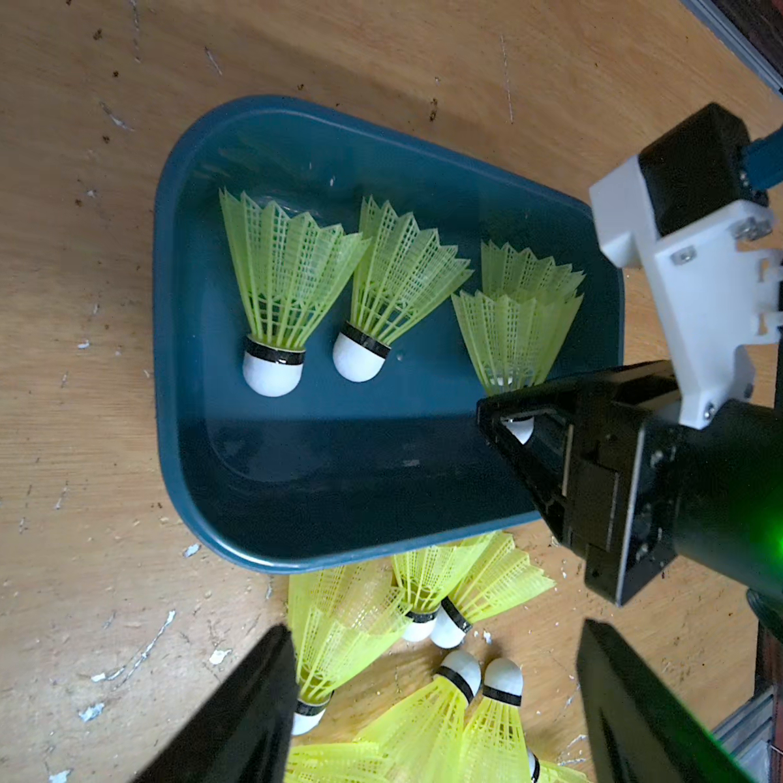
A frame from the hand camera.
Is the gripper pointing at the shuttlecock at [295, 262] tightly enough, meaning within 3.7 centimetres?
No.

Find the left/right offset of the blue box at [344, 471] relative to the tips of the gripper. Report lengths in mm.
Left: 45 millimetres.

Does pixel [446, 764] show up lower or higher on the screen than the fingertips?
Lower.

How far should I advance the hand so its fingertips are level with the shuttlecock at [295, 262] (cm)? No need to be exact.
12 centimetres.

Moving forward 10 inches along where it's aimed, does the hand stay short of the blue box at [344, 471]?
No.

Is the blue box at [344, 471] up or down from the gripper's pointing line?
Down.

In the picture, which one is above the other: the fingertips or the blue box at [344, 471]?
The blue box at [344, 471].

